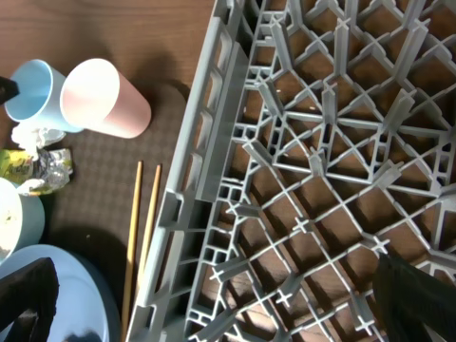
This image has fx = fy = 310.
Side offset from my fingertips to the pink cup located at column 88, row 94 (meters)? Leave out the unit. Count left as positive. 0.151
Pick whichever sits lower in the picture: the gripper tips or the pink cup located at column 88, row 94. the gripper tips
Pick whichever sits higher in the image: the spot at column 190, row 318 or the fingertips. the fingertips
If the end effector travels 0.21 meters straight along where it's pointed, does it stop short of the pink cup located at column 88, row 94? yes
